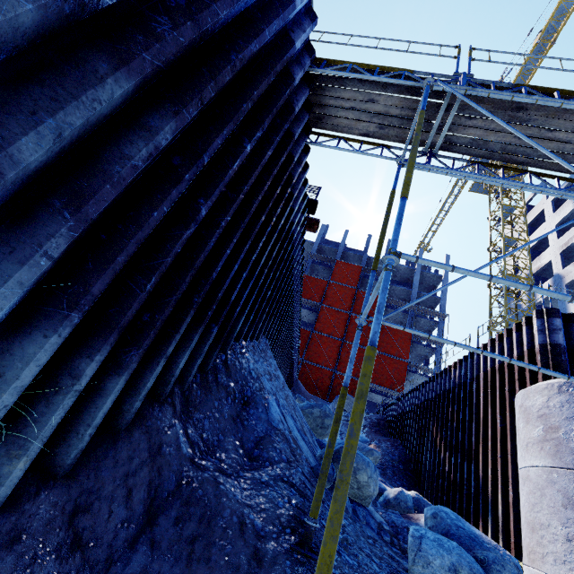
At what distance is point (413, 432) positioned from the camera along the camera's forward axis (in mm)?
16266

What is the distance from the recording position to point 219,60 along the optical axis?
2.97 meters

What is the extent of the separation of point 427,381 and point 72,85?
18948mm

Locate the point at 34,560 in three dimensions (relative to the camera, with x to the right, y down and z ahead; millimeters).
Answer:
(-1715, 1855, 1949)

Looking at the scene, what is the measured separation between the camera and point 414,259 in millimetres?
2939

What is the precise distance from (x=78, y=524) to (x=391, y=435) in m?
21.8

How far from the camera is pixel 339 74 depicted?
5.31 meters

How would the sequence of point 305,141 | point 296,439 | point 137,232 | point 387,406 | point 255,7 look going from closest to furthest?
point 137,232
point 255,7
point 296,439
point 305,141
point 387,406

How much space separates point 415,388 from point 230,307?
16751mm

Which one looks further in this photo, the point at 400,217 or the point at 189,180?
the point at 400,217

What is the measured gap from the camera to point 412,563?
3693mm

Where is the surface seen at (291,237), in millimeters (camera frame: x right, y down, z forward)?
(142, -1438, 8289)

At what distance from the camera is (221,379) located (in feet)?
16.5

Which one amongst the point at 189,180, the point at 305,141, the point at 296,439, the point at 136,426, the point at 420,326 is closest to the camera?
the point at 189,180

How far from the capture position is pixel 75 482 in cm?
248

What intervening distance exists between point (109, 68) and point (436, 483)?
16.0 meters

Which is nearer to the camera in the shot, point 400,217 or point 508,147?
point 400,217

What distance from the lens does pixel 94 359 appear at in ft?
7.95

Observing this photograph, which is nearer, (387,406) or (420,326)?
(387,406)

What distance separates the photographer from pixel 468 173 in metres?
5.90

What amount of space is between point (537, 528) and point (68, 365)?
7313 mm

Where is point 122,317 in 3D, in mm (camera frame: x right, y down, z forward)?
(-1497, 273, 2611)

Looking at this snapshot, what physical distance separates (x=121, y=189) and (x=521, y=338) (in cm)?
1201
